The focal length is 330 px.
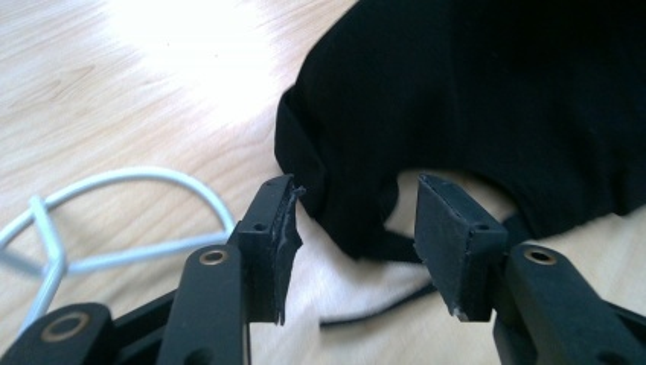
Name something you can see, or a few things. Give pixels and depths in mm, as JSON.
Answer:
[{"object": "cap", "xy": [489, 99], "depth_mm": 204}]

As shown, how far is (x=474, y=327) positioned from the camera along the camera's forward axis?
0.148 metres

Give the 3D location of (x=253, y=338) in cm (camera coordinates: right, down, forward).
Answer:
(-3.1, 6.9, 14.6)

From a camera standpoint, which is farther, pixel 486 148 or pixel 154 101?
pixel 154 101

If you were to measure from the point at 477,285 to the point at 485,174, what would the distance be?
0.440ft

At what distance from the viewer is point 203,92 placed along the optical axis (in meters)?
0.241

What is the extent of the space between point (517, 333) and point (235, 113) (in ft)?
0.677

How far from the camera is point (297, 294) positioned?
157 mm

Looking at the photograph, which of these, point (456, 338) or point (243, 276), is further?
point (456, 338)

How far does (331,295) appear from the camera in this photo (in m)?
0.157

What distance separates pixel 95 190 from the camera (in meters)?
0.192

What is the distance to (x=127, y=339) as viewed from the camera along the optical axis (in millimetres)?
60

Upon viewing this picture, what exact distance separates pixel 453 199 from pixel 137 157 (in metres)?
0.194

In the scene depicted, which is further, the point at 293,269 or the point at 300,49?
the point at 300,49

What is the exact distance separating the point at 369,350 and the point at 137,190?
153 millimetres

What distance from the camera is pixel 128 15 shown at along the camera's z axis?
30.2 centimetres

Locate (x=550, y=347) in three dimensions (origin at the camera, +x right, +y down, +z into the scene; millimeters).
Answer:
(34, 25, 49)

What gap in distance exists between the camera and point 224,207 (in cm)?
17.9
